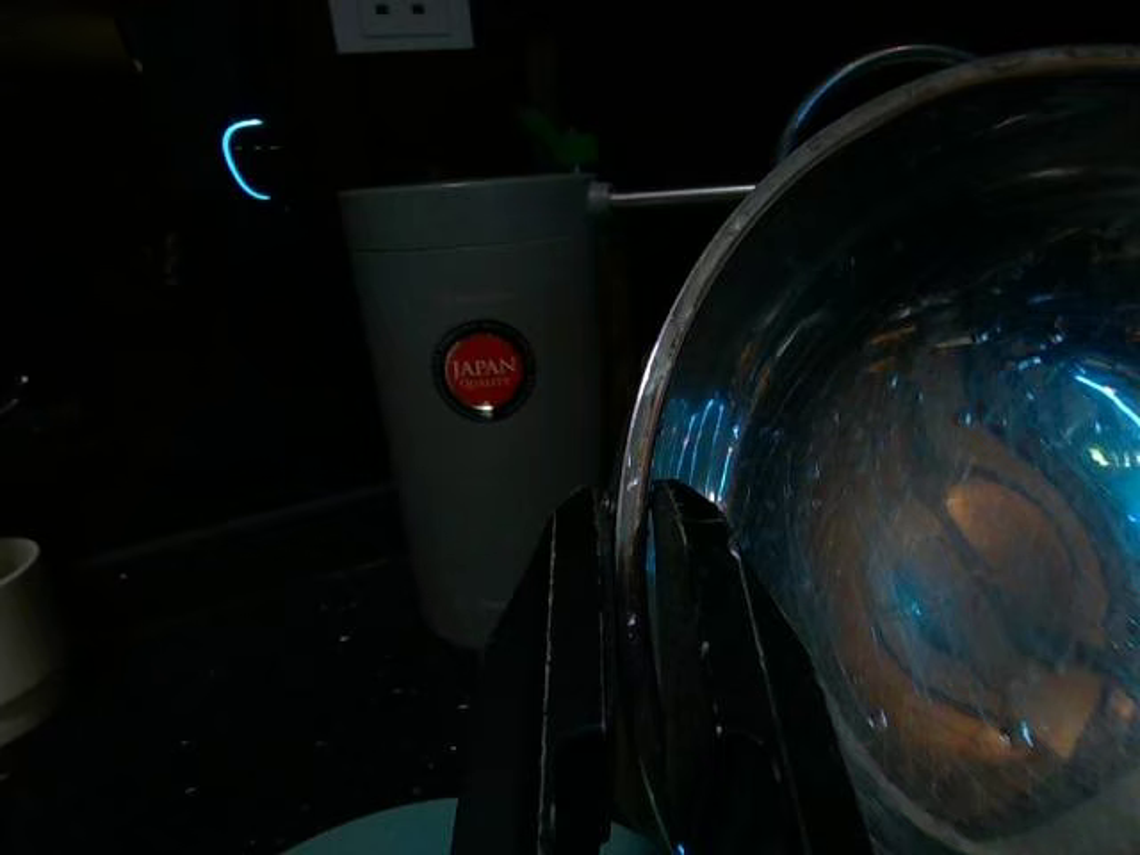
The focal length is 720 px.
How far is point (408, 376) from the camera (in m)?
0.353
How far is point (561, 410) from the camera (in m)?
0.369
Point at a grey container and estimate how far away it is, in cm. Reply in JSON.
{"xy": [472, 271], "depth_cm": 33.0}
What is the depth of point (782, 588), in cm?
12.9
